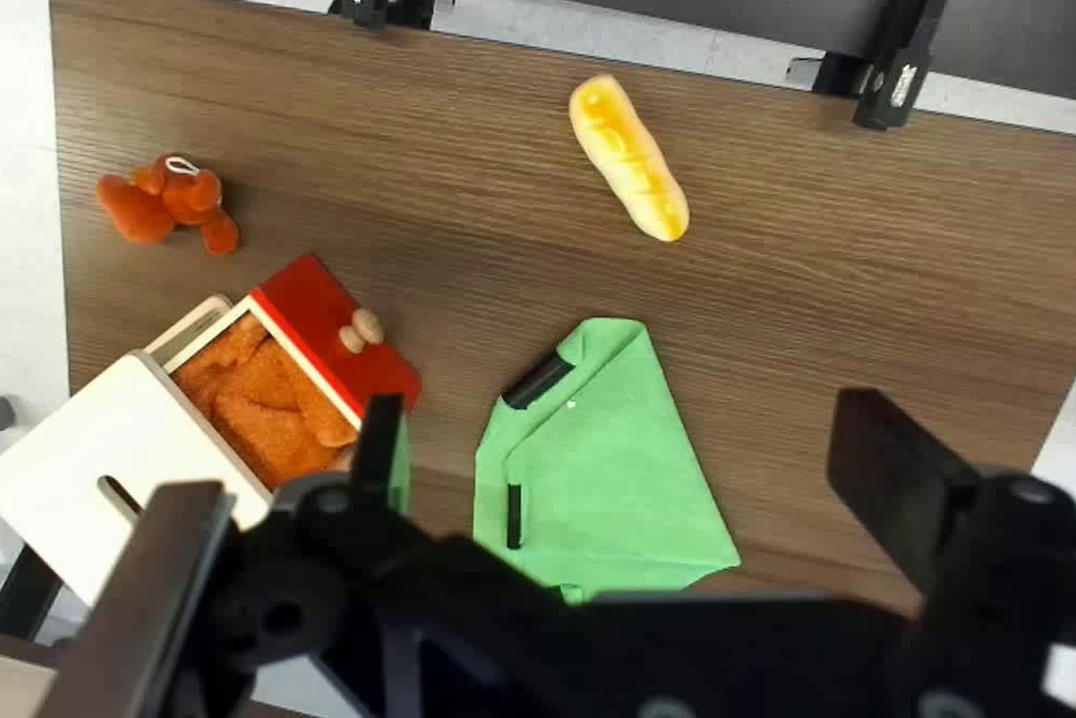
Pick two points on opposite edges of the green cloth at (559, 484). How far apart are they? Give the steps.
True size ≈ 15.6 cm
Endpoints: (472, 520), (686, 432)
Size in the image = √((686 − 472)² + (520 − 432)²) = 231 px
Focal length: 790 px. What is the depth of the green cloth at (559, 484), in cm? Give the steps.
Distance from the camera = focal length × true size ÷ size in the image = 790 × 15.6 ÷ 231 = 53.4 cm
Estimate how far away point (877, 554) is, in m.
0.502
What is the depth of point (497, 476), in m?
0.522
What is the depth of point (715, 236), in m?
0.448
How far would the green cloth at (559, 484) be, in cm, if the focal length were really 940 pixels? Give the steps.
Distance from the camera = focal length × true size ÷ size in the image = 940 × 15.6 ÷ 231 = 63.5 cm
